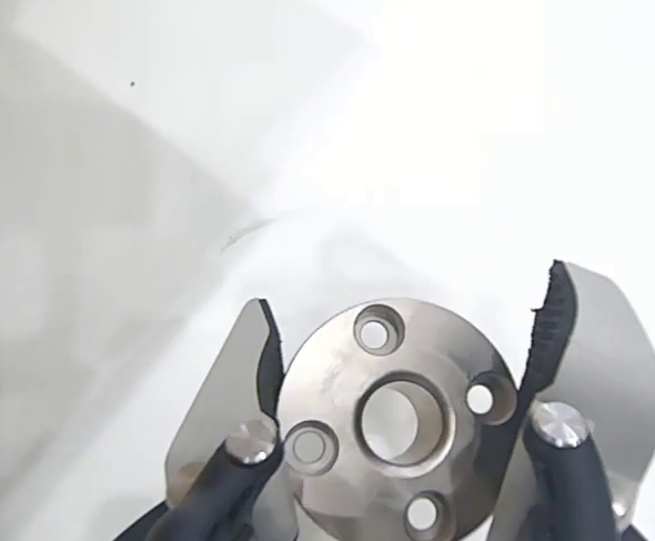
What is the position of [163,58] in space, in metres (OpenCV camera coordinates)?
(-0.063, -0.079, 0.212)

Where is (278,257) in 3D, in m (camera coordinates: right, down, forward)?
(-0.019, -0.004, 0.190)

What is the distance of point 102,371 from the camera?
17.3 cm

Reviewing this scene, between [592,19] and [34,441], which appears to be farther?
[592,19]

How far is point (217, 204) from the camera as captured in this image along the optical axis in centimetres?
19.5

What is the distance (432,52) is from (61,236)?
6.33 inches

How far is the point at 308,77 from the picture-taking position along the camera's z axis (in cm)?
21.7

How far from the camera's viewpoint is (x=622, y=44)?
0.243 m

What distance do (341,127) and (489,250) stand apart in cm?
7.4

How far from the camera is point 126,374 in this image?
0.173 meters

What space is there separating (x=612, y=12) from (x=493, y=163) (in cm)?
11.4

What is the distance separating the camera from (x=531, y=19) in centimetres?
24.1

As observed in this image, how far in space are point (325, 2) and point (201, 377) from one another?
161 millimetres

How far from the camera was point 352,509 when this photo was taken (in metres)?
0.112

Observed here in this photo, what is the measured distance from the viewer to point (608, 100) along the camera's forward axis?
0.759ft

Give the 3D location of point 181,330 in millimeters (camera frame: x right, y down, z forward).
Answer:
(-50, 21, 180)

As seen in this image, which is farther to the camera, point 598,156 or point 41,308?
point 598,156

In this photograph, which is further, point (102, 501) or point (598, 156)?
point (598, 156)

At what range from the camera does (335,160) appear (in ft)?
0.676

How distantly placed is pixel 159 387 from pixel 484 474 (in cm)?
10.8

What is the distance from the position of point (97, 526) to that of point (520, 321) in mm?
155
